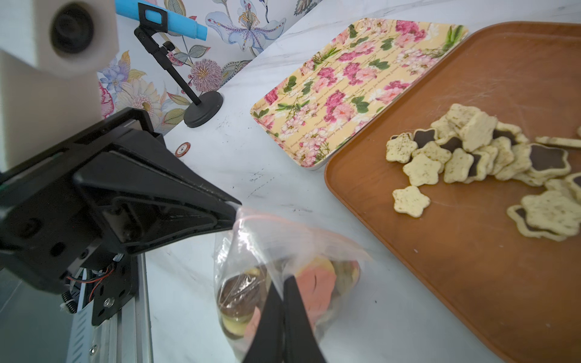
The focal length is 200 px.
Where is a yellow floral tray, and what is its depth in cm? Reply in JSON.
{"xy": [321, 105], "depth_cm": 33.7}
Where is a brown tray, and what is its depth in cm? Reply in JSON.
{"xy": [505, 279], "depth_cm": 14.7}
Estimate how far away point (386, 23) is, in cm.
37.5
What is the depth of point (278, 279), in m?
0.09
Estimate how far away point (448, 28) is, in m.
0.30
